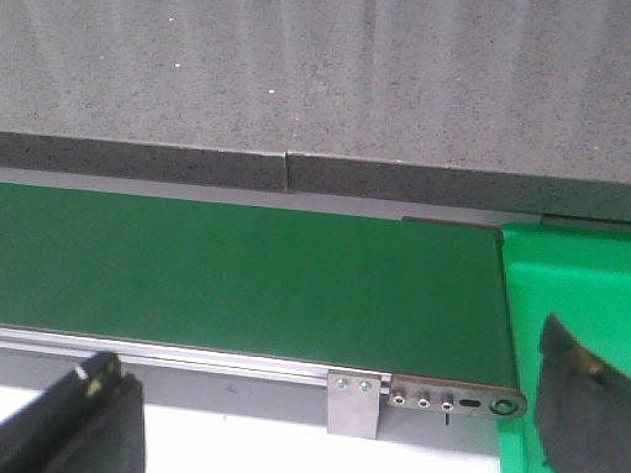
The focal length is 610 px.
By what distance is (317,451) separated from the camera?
0.414 m

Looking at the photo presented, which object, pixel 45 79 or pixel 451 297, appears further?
pixel 45 79

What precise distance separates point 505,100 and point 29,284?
0.450m

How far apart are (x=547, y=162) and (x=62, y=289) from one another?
0.391m

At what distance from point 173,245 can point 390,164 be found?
0.189 metres

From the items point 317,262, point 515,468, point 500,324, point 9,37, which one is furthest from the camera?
point 9,37

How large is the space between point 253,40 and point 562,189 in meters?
0.390

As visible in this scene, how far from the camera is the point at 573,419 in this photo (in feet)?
0.328

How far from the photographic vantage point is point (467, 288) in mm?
430

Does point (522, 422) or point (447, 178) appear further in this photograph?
point (447, 178)

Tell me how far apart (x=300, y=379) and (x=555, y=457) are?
0.946 ft

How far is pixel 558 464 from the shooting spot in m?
0.107

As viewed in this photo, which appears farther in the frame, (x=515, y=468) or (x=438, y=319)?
(x=438, y=319)

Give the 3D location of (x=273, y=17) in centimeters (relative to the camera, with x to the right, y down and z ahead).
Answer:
(-5.2, -27.1, 75.2)

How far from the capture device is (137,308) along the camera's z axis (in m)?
0.415

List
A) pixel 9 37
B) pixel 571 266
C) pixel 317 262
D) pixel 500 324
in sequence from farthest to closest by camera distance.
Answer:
pixel 9 37, pixel 571 266, pixel 317 262, pixel 500 324

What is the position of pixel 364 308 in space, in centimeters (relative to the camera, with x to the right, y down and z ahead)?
(3.4, 4.9, 41.6)

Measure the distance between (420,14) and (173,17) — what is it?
12.16 inches

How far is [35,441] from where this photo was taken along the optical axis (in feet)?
0.272

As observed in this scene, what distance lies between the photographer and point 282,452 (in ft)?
1.358

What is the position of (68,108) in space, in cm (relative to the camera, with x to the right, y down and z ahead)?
(-23.1, -12.0, 57.4)

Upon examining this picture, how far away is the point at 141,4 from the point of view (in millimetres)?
781

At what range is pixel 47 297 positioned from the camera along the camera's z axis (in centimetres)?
42.2
